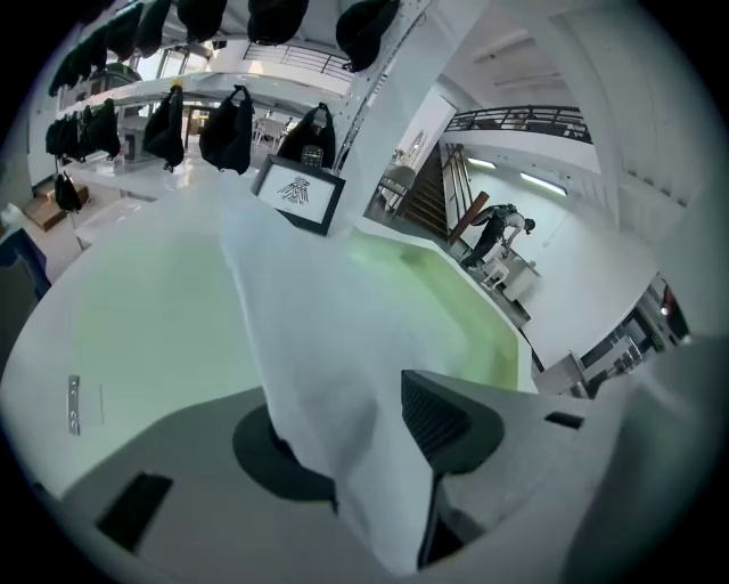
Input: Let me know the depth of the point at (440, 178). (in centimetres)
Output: Approx. 353.1 cm
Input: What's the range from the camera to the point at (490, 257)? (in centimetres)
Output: Approx. 311.7 cm
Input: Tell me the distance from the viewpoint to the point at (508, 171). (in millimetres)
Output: Approx. 2995 mm
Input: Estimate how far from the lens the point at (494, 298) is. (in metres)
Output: Approx. 2.296 m
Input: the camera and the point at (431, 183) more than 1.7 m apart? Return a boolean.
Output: True
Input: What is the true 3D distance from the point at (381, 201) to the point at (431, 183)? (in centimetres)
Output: Approx. 133.2 cm
